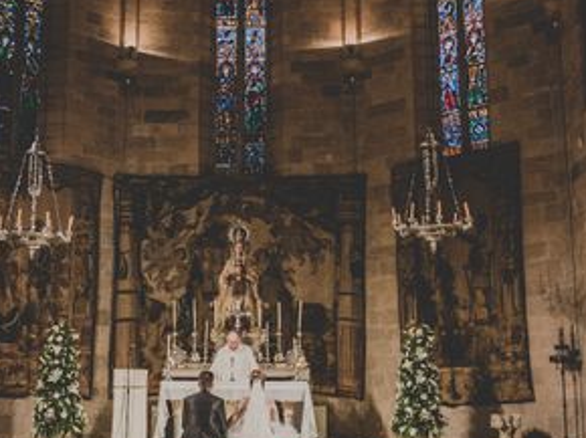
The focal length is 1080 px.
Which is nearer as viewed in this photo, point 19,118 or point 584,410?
point 584,410

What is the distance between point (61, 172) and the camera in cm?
2000

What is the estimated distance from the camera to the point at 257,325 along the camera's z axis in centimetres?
1920

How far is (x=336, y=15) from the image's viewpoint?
2200 centimetres

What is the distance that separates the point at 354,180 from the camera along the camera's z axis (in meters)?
20.8

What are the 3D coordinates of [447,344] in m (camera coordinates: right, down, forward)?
(2.68, 2.17, 19.05)

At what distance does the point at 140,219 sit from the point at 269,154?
119 inches

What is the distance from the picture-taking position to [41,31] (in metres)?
20.8

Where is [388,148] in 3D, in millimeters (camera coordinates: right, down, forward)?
(1825, -1355, 20710)

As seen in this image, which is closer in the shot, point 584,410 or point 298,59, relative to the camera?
point 584,410

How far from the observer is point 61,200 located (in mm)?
19886

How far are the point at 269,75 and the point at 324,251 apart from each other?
13.2 feet

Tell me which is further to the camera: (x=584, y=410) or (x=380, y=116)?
(x=380, y=116)

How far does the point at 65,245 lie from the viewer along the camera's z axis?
19.7m

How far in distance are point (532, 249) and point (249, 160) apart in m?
6.29

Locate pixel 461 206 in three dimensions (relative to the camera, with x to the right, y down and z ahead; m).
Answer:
(2.96, -0.22, 19.23)

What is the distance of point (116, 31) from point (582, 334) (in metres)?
10.7

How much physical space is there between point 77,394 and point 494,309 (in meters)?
7.11

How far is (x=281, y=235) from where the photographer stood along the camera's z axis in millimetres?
20825

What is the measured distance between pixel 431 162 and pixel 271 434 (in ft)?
24.3

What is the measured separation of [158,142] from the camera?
2137cm
